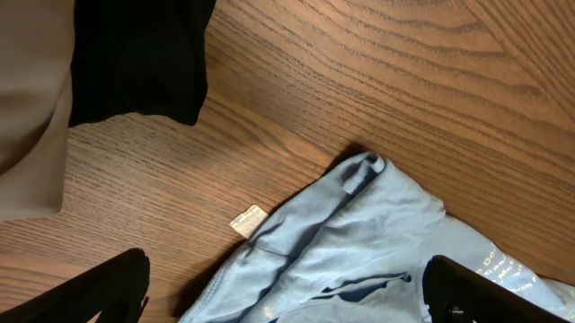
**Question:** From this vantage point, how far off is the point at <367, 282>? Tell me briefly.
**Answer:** Somewhere near 26.1 cm.

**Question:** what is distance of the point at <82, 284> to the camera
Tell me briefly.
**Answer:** It's 6.7 cm away.

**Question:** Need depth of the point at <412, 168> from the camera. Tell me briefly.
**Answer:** Estimated at 22.8 cm.

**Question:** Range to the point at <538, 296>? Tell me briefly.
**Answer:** The point at <538, 296> sits about 32.7 cm away.

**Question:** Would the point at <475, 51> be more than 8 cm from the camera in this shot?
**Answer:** yes

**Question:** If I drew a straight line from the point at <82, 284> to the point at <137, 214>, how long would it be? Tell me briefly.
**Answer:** ~14.5 cm

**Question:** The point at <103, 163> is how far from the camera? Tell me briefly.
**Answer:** Maybe 17.9 cm.

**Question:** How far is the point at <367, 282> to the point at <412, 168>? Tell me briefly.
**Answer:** Estimated: 11.1 cm.

